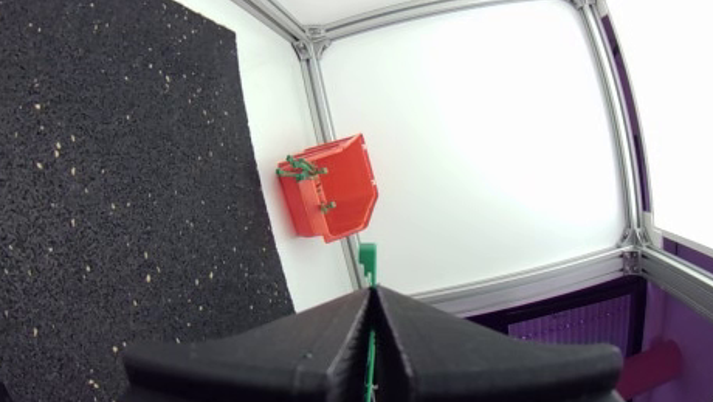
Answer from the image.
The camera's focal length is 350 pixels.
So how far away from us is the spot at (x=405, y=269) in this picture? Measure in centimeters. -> I'd estimate 87.0 centimeters.
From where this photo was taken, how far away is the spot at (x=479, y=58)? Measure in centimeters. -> I'd estimate 76.8 centimeters.
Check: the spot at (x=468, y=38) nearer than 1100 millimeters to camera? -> Yes
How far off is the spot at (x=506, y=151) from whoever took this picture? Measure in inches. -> It's about 30.8 inches away.
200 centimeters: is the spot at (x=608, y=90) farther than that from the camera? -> No
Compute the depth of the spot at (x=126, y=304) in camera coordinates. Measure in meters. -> Roughly 0.226 meters from the viewpoint.
